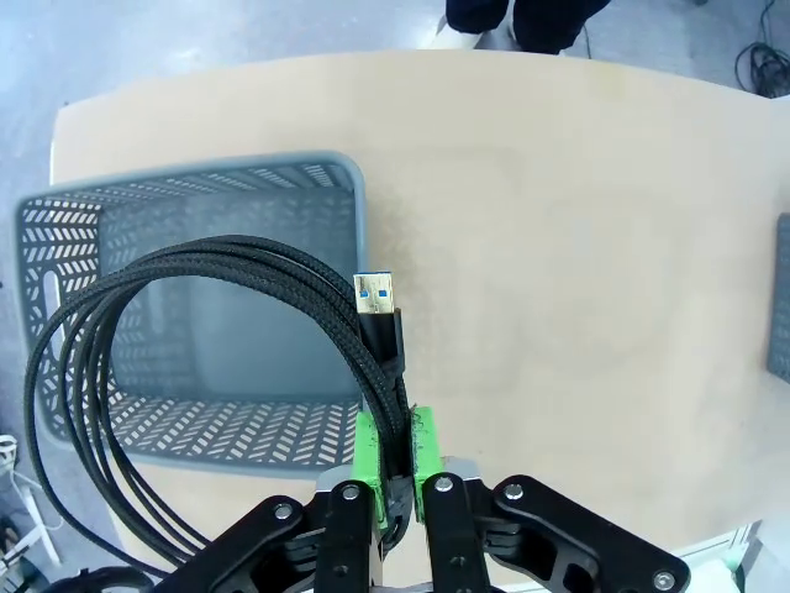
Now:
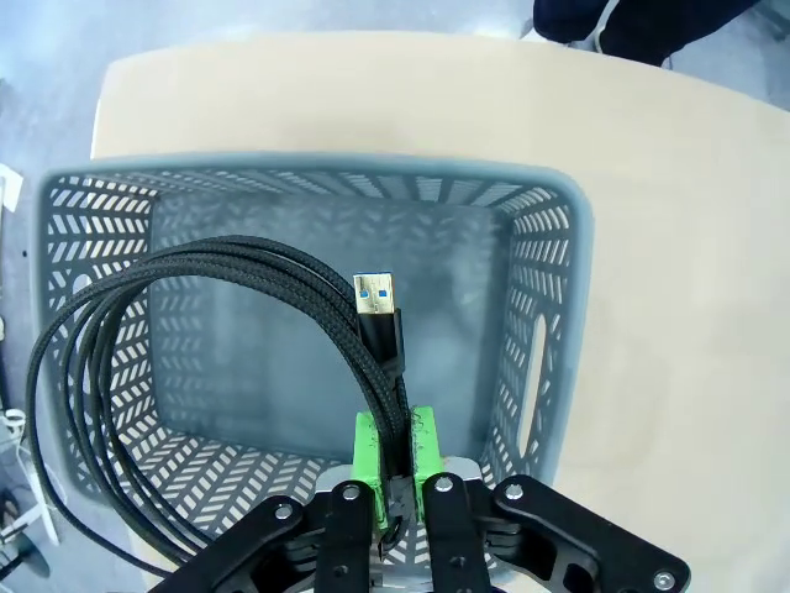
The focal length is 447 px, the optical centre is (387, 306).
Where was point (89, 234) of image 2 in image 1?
[52, 241]
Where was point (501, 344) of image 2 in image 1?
hidden
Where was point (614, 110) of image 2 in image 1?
[443, 93]
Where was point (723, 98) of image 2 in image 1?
[557, 63]
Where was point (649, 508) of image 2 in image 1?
[535, 433]
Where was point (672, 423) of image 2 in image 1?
[537, 351]
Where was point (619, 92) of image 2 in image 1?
[447, 77]
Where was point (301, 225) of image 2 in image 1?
[207, 219]
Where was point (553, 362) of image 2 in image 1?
hidden
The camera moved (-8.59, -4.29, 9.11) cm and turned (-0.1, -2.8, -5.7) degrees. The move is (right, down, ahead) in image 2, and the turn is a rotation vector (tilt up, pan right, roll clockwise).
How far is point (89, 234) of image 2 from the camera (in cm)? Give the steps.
In image 1: (52, 241)
Lens distortion: too large to triangulate
Depth ~ 26.7 cm
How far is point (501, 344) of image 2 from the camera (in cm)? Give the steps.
In image 1: hidden, so can't triangulate
Depth ~ 34.2 cm
